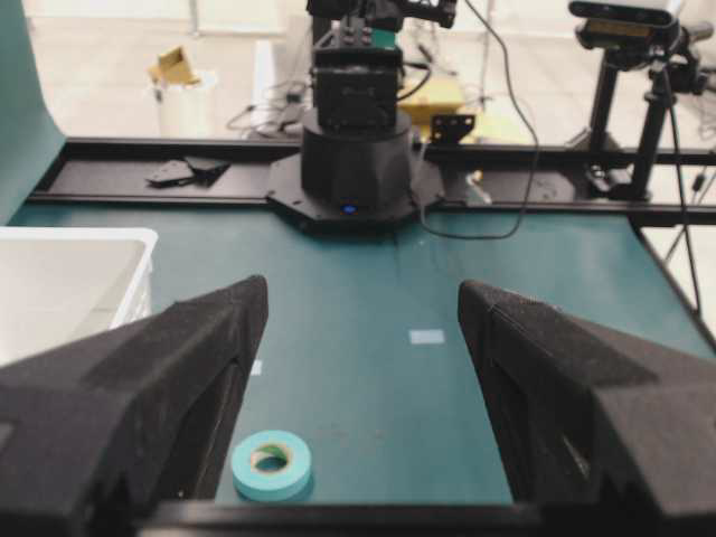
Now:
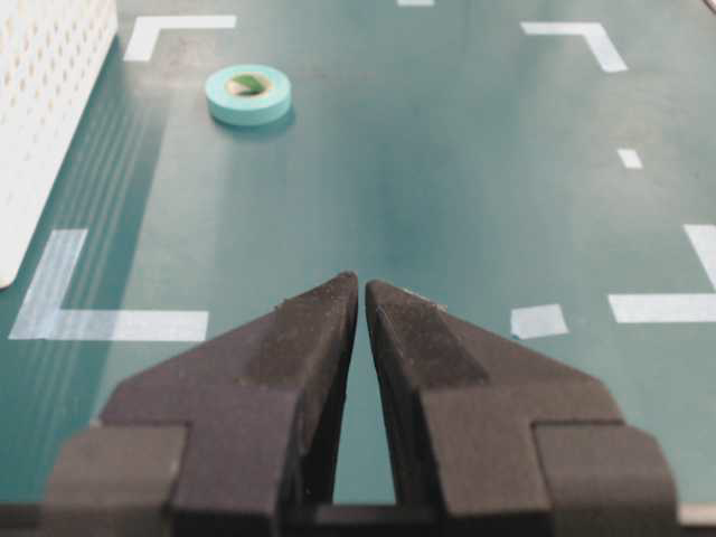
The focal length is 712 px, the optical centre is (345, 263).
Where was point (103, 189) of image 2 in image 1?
out of view
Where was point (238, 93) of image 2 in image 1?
[263, 468]
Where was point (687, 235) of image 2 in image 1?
out of view
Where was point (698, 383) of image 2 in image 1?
out of view
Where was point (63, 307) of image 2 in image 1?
out of view
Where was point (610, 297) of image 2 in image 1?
out of view
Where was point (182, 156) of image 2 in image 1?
out of view
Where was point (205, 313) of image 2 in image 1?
out of view
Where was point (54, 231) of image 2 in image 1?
out of view
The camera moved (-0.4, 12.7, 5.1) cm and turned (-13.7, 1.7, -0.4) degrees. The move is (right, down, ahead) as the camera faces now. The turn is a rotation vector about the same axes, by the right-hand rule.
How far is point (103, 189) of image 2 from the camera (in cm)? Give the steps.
Same point in image 1: out of view, so can't triangulate
Depth: about 39.1 cm
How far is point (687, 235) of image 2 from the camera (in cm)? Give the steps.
Same point in image 1: out of view, so can't triangulate
Depth: about 38.6 cm
